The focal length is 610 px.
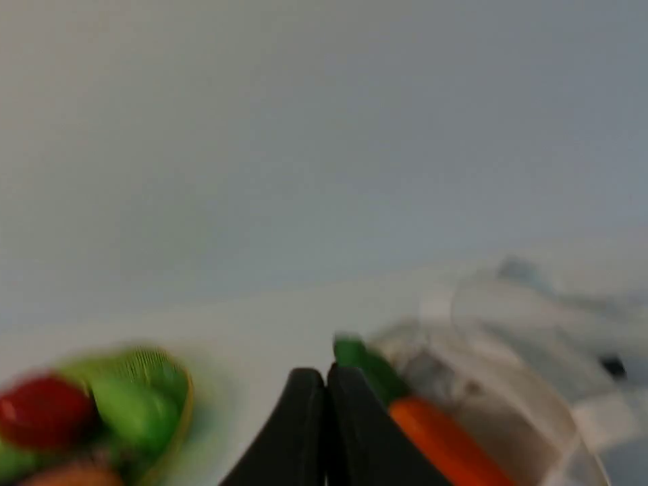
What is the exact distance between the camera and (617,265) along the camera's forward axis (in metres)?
0.568

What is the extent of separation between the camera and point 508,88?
0.494 meters

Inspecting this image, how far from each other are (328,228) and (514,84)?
205mm

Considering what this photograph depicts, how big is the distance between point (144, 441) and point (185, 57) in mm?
303

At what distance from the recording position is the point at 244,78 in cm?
49.3

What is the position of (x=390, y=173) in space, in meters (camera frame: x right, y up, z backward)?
(0.059, 0.062, -0.544)

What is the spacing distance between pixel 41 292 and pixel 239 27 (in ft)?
1.244

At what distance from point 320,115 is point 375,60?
0.064 meters

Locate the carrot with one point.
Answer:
(441, 439)

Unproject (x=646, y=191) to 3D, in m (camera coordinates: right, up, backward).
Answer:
(0.285, 0.046, -0.559)

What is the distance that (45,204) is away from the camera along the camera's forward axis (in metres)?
0.579

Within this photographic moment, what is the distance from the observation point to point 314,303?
0.634 meters

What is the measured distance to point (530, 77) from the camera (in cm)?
49.0

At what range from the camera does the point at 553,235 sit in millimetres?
590

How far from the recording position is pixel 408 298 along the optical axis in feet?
1.937
